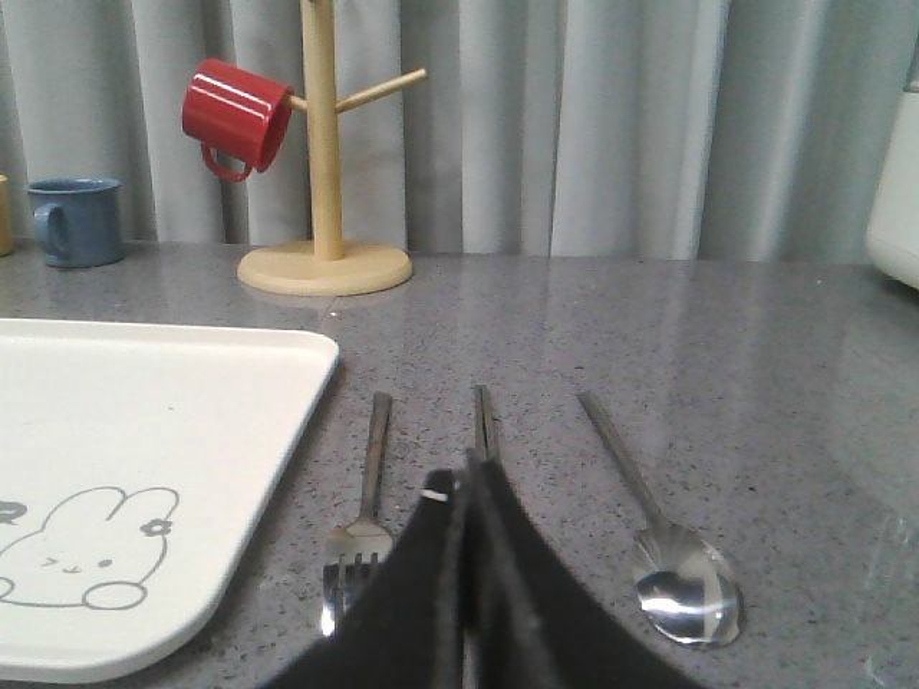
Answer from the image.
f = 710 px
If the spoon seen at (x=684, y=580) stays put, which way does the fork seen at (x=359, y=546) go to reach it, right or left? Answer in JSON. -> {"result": "right"}
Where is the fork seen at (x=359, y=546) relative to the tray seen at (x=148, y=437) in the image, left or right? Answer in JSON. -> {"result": "right"}
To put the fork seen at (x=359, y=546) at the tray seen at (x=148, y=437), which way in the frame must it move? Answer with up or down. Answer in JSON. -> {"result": "up"}
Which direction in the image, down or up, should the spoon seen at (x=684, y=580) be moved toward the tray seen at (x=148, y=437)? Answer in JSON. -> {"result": "up"}
